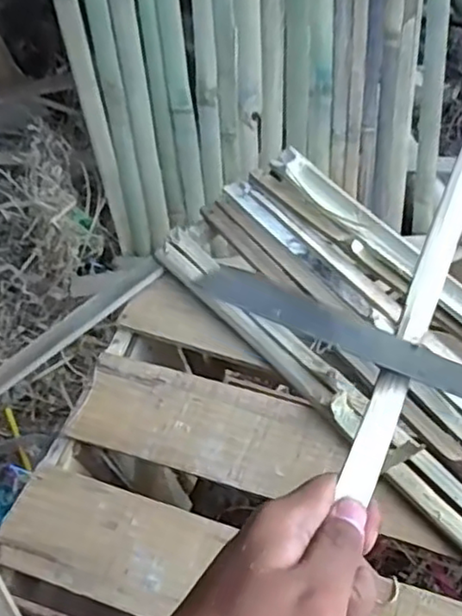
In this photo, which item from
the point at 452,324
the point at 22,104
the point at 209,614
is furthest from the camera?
the point at 22,104

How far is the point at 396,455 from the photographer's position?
20.39 inches

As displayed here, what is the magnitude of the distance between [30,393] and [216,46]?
540mm

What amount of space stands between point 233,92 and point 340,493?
75.3cm

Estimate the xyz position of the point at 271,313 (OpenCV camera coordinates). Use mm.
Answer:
(19, 4, 293)

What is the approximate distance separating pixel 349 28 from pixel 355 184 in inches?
7.48

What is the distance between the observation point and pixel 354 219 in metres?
0.673

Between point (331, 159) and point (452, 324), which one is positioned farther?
point (331, 159)

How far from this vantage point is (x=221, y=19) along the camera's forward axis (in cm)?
91.3

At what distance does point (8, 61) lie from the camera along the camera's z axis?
127.5 cm

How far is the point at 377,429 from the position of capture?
31.0cm

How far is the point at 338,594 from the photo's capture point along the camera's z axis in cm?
23.2

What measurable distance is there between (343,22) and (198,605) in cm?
81.6

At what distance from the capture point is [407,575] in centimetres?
75.9

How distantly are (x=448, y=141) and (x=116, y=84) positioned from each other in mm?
536

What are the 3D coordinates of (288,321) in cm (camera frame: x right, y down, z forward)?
(2.7, 0.7, 29.6)

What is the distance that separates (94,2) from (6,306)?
433mm

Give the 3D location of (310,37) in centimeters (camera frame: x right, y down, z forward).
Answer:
(10.9, -33.7, 90.6)

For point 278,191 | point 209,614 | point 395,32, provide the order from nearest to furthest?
point 209,614 → point 278,191 → point 395,32

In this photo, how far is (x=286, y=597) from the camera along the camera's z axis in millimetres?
226

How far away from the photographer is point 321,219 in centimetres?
68.5

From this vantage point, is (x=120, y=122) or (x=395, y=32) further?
(x=120, y=122)

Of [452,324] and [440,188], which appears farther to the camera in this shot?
[440,188]
